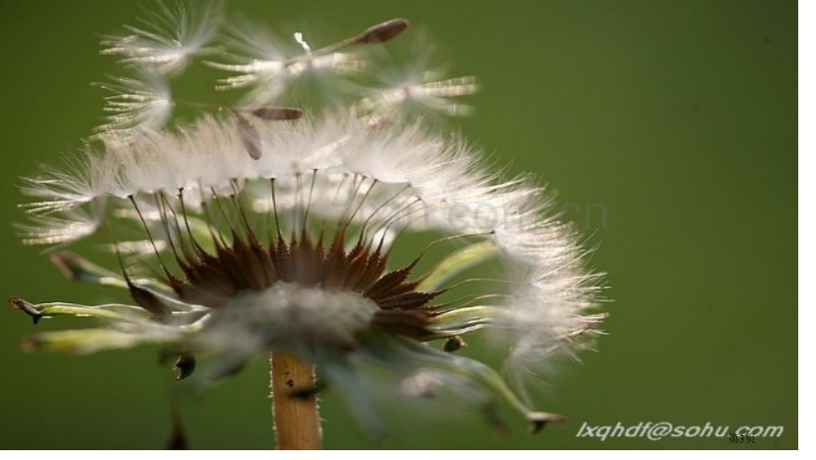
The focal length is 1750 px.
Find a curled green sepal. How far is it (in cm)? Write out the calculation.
Position in the image: (461, 375)
Edges: (378, 337), (564, 421)
Size in the image = sqrt((564 - 378)^2 + (421 - 337)^2) = 204 px
Physical size ≈ 1.4 cm
Depth = focal length * physical size / size in the image = 1750 * 1.4 / 204 = 12.0 cm
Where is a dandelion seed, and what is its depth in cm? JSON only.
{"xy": [136, 105], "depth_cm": 13.8}
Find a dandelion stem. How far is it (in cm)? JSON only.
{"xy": [293, 406], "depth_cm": 13.0}
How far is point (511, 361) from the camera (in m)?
0.14
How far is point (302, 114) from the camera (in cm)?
13.0
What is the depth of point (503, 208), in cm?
13.7
